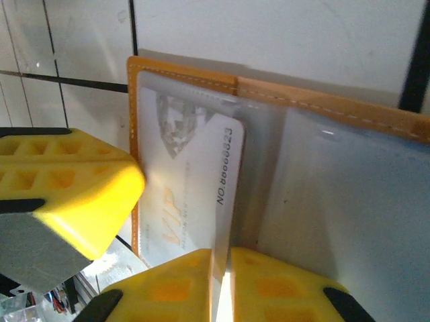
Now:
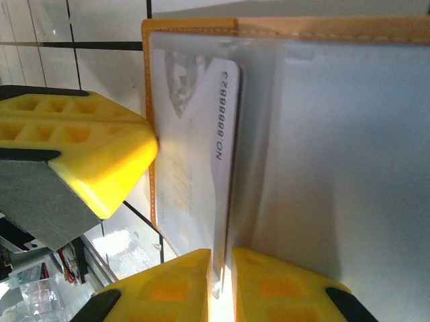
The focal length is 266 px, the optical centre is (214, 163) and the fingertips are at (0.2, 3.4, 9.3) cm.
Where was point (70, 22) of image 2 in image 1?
[54, 58]
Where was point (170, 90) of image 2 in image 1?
[162, 131]
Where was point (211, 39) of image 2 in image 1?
[212, 94]
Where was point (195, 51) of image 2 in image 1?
[193, 102]
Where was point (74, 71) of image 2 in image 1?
[60, 105]
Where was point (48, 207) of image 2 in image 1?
[34, 255]
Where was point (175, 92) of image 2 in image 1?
[169, 134]
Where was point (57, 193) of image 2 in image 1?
[43, 241]
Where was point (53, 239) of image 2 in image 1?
[41, 284]
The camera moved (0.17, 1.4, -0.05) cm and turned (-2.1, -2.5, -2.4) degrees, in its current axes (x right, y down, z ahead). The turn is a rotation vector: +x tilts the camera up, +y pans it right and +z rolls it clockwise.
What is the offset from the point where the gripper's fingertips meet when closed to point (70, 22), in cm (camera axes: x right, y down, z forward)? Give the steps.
Match in image 1: (54, 58)
Lens distortion: small
With the camera's turn undone = (54, 58) rotated by (2.1, 2.5, 2.4) degrees = (72, 43)
Shift in y = 43 − 22 = 21 px
Pixels from centre = 43 − 163 = -120 px
Depth = (focal length × move down − pixels from centre × move ahead) ÷ shift = (266 × 1.4 − (-120) × (-0.05)) ÷ 21 = (372.4 − 6) ÷ 21 = 366.4 ÷ 21 = 17.4 cm
Right of the camera ≈ -9.6 cm
Down from the camera ≈ -9.4 cm
From the fingertips = (right, down, depth) − fingertips = (-9.6, -9.4, 17.4) − (0.2, 3.4, 9.3) = (-9.8, -12.8, 8.1) cm
Between the fingers? no
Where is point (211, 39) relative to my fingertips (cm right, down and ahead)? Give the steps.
Match in image 1: (212, 94)
Lens distortion: small
With the camera's turn undone = (212, 94) rotated by (2.1, 2.5, 2.4) degrees = (227, 84)
Shift in y = 84 − 39 = 45 px
Pixels from centre = 84 − 163 = -79 px
Depth = (focal length × move down − pixels from centre × move ahead) ÷ shift = (266 × 1.4 − (-79) × (-0.05)) ÷ 45 = (372.4 − 3.95) ÷ 45 = 368.45 ÷ 45 = 8.2 cm
Right of the camera = (x − centre x) × depth ÷ focal length = (211 − 214) × 8.2 ÷ 266 = -0.1 cm
Down from the camera = (y − centre y) × depth ÷ focal length = (39 − 163) × 8.2 ÷ 266 = -3.8 cm
From the fingertips = (right, down, depth) − fingertips = (-0.1, -3.8, 8.2) − (0.2, 3.4, 9.3) = (-0.3, -7.2, -1.1) cm
Between the fingers? no
